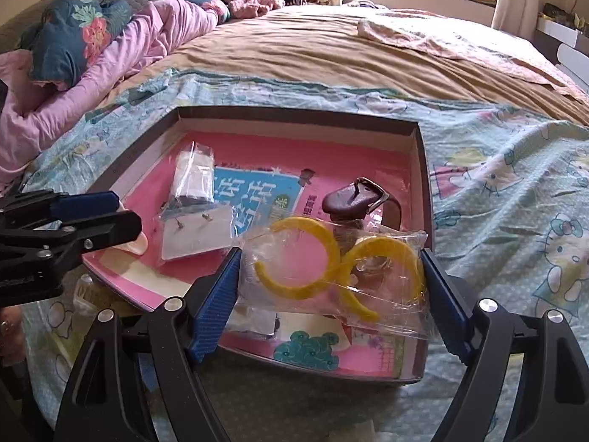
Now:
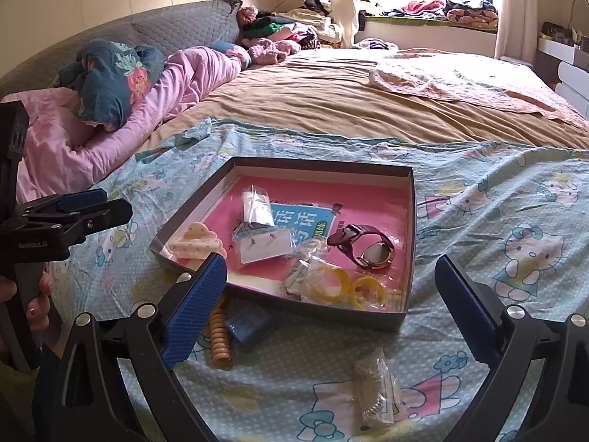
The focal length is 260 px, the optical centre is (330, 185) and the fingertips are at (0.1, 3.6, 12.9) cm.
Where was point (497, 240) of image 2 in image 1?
[534, 236]
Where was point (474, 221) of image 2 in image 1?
[506, 206]
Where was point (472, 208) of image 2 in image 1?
[499, 186]
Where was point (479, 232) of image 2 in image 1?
[514, 223]
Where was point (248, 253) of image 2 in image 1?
[171, 243]
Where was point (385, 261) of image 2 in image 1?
[382, 264]
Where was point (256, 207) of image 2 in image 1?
[191, 173]
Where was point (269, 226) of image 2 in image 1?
[205, 202]
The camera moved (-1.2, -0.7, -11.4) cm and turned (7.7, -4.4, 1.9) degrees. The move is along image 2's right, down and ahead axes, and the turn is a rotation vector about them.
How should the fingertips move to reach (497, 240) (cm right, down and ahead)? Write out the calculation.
Match in image 1: (534, 236)
Lens distortion: too large to triangulate
Estimated depth ≈ 26.3 cm
Right of the camera ≈ 20.2 cm
Down from the camera ≈ 6.7 cm
From the fingertips = (right, down, depth) - fingertips = (20.2, 6.7, 26.3) - (0.1, 3.6, 12.9) = (20.1, 3.1, 13.4) cm
Between the fingers? no
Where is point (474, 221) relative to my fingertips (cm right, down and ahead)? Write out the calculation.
Match in image 1: (506, 206)
Lens distortion: too large to triangulate
Estimated depth ≈ 28.8 cm
Right of the camera ≈ 18.1 cm
Down from the camera ≈ 4.5 cm
From the fingertips = (right, down, depth) - fingertips = (18.1, 4.5, 28.8) - (0.1, 3.6, 12.9) = (18.0, 0.9, 15.9) cm
Between the fingers? no
